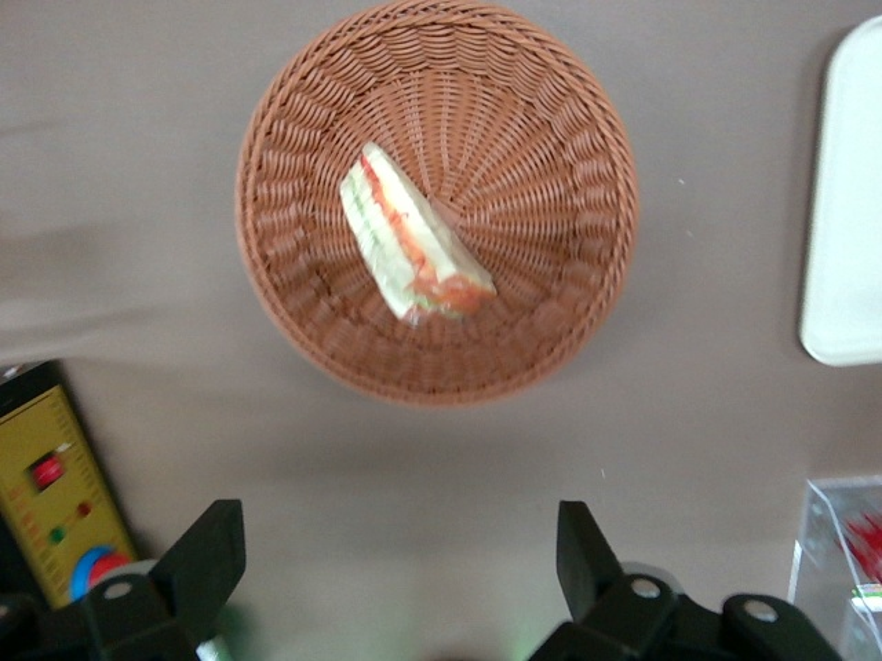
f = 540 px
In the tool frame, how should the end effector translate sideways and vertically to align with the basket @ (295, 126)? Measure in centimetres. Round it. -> 10 centimetres to the left, 17 centimetres up
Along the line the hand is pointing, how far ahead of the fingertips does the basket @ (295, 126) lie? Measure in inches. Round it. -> about 10 inches
